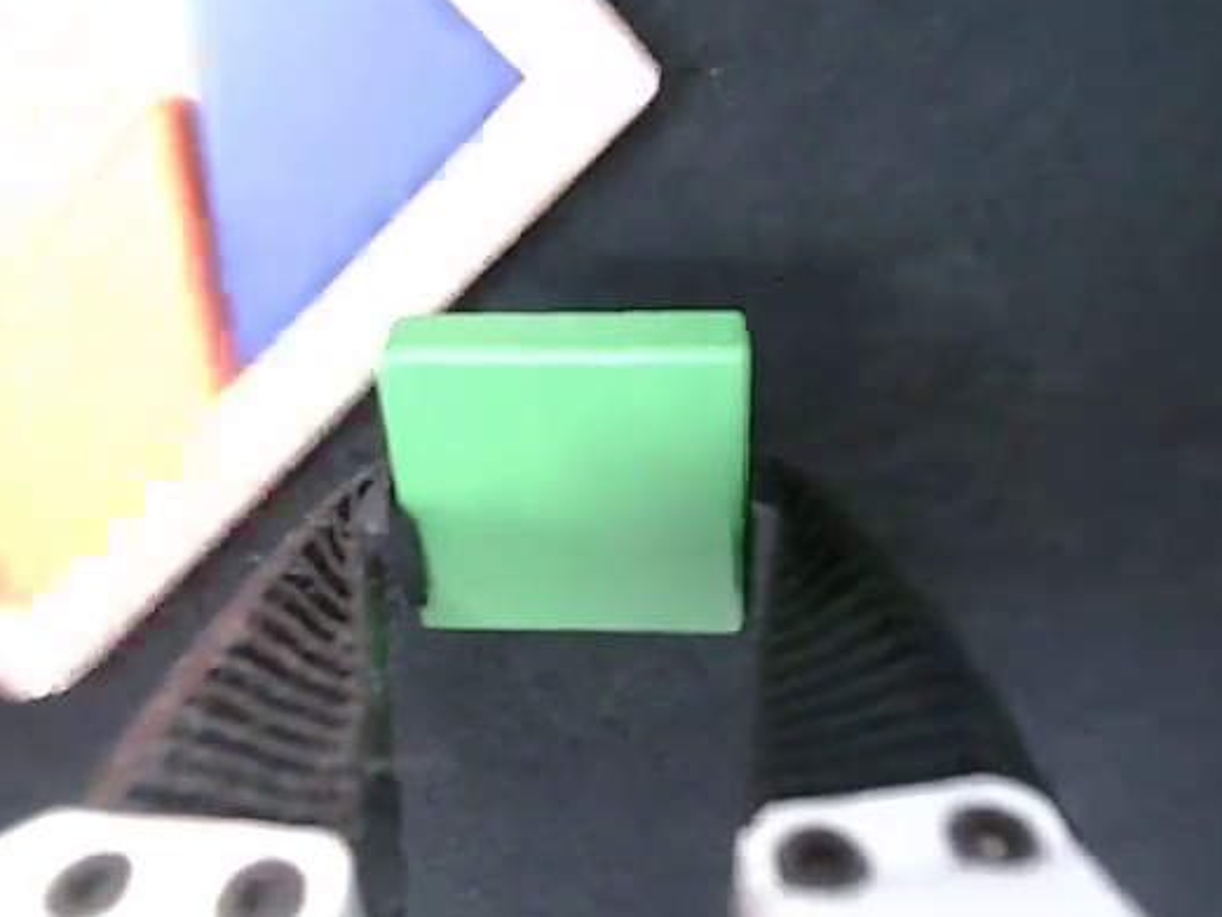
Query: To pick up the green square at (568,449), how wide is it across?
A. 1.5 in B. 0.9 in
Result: A.
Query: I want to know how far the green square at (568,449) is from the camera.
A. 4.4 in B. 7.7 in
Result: A.
